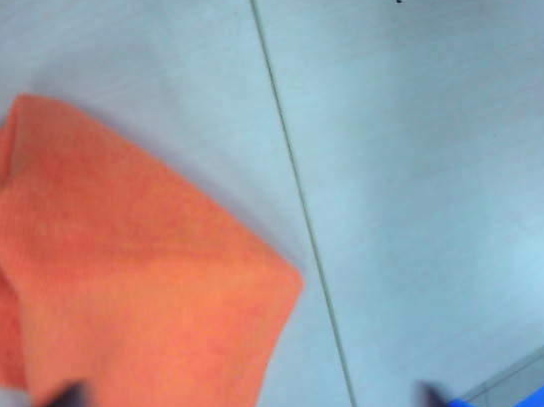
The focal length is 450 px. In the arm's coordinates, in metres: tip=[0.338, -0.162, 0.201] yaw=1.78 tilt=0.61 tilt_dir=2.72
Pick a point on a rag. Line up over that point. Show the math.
Rag: at (118, 294)
Where the gripper would land: (163, 266)
Gap right in the image ≈ -0.021 m
Gap up in the image ≈ -0.014 m
Image right, in the arm's axes = (cos(yaw), sin(yaw)) = (cos(1.78), sin(1.78)) = (-0.208, 0.978)
Image up, in the arm's axes = (-sin(yaw), cos(yaw)) = (-0.978, -0.208)
Move = gap right × image right + gap up × image up = -0.021 × (-0.208, 0.978) + (-0.014) × (-0.978, -0.208) = (0.018, -0.018) m
Target = tip + move = (0.338, -0.162) + (0.018, -0.018) = (0.356, -0.180) m
Distance to move = √(0.018² + (-0.018)²) = 0.025 m
Lined up before moving (within 0.02 m)? 0.025 ≥ 0.02, so no
